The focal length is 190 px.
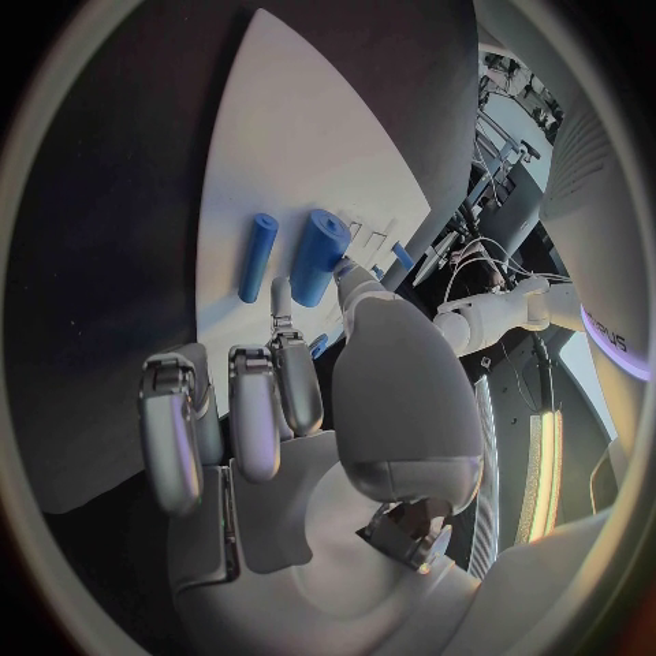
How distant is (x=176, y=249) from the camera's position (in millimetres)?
75

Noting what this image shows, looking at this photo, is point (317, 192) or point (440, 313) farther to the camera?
point (440, 313)

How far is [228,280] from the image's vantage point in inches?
4.39

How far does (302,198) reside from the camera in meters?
0.107

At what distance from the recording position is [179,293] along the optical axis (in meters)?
0.092

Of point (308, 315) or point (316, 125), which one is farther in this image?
point (308, 315)

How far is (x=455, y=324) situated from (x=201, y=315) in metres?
0.457

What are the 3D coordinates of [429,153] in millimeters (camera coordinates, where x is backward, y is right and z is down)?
(-164, 130, -170)

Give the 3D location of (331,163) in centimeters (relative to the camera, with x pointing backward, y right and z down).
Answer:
(-10.0, 0.5, -8.4)

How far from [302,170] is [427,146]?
0.557 ft

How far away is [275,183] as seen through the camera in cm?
8.7

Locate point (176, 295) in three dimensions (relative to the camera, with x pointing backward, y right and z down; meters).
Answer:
(-0.092, -0.090, -0.016)

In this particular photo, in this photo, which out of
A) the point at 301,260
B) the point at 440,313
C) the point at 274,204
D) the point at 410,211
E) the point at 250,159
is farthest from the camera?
the point at 440,313

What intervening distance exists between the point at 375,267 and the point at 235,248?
221 millimetres

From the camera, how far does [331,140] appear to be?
0.087m

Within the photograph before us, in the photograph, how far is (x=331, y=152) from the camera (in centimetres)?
9.4

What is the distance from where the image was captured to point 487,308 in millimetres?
344

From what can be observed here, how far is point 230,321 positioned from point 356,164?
13.9cm

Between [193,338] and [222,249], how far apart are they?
6.8 cm

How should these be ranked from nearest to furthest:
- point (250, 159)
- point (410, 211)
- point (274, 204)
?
1. point (250, 159)
2. point (274, 204)
3. point (410, 211)

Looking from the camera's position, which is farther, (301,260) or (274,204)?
(301,260)

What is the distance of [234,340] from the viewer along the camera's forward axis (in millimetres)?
164

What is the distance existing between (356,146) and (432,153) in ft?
0.502
